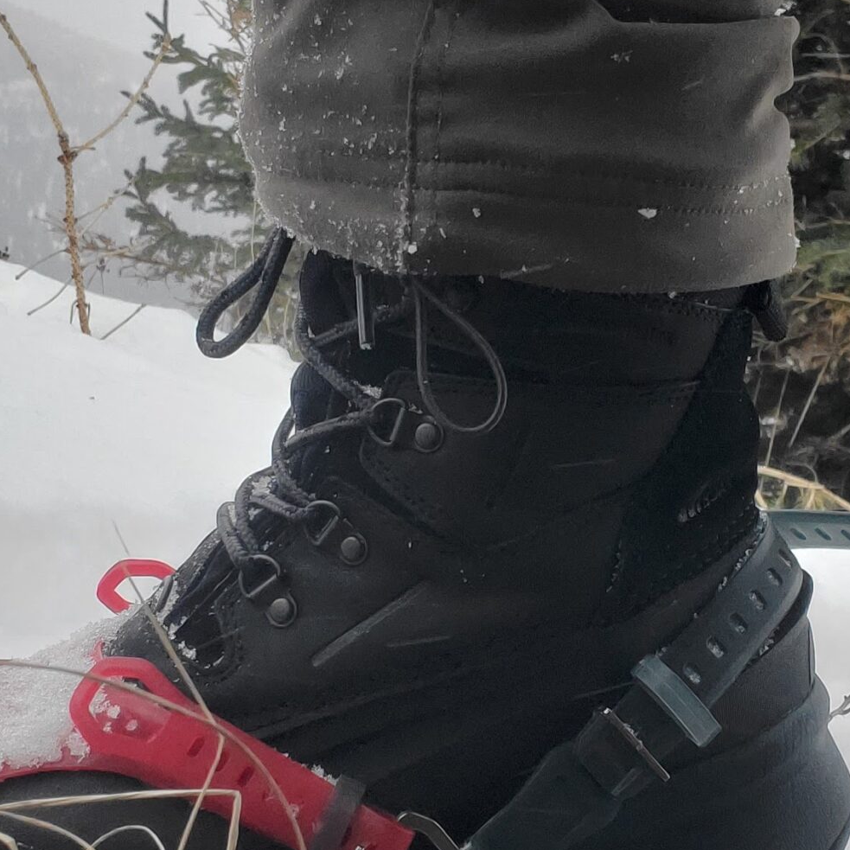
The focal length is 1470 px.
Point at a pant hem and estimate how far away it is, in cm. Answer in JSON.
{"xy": [546, 233], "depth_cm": 39.7}
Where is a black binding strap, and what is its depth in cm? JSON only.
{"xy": [582, 785], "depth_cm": 42.8}
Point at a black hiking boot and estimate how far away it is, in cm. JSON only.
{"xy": [385, 653], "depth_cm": 42.9}
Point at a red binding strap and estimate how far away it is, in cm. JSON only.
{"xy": [112, 750], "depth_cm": 41.6}
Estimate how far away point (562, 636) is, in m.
0.438
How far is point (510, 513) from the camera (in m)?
0.425
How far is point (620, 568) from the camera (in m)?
0.440
